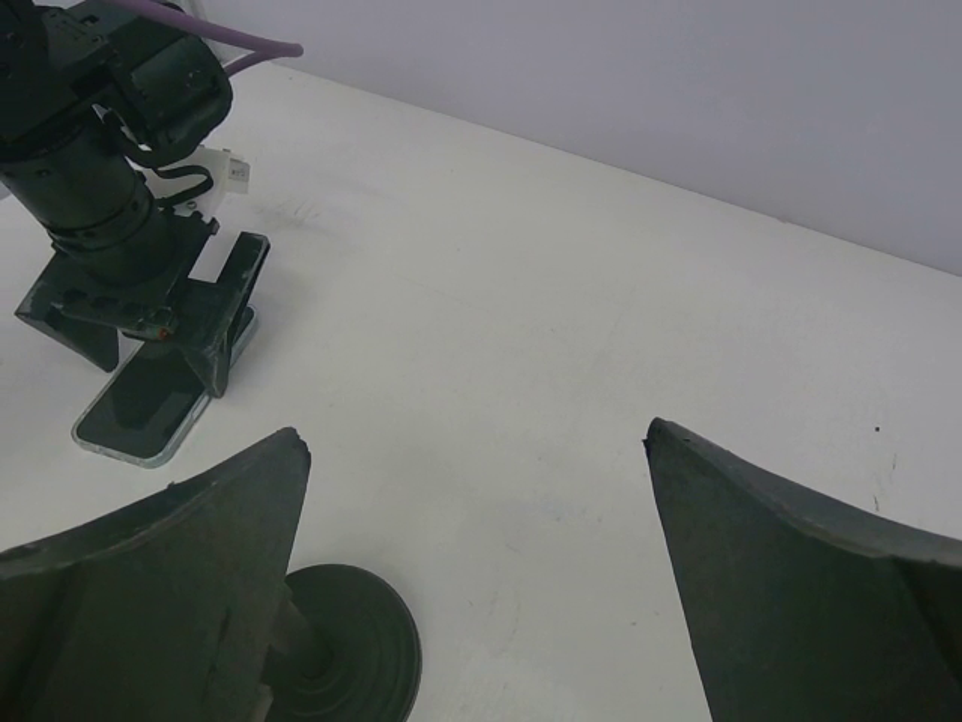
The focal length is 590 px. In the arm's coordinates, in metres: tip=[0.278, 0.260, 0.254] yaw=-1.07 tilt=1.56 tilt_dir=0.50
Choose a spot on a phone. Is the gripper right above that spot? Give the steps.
Phone: at (152, 402)
Going straight down, the gripper lands at: (470, 658)
Error right in the image ≈ -0.235 m
Error up in the image ≈ 0.167 m
Image right, in the arm's axes = (cos(yaw), sin(yaw)) = (cos(-1.07), sin(-1.07)) = (0.480, -0.877)
Image up, in the arm's axes = (-sin(yaw), cos(yaw)) = (0.877, 0.480)
Move = error right × image right + error up × image up = -0.235 × (0.480, -0.877) + 0.167 × (0.877, 0.480) = (0.034, 0.286) m
Target = tip + move = (0.278, 0.260) + (0.034, 0.286) = (0.312, 0.546) m
Length of the move = √(0.034² + 0.286²) = 0.288 m
Lined up (within 0.02 m)? 0.288 ≥ 0.02, so no
